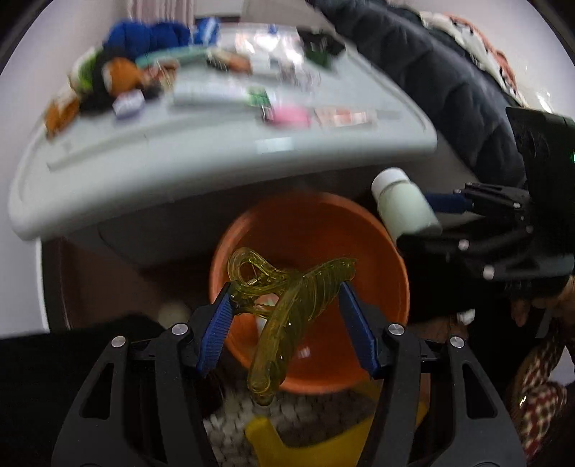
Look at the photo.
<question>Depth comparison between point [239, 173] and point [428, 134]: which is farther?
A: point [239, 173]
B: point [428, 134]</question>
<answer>B</answer>
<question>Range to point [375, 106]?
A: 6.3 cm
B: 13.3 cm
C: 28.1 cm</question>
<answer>C</answer>
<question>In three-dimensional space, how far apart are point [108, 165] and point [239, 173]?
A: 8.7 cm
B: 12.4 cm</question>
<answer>B</answer>
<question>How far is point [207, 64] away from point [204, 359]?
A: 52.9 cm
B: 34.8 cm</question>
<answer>B</answer>
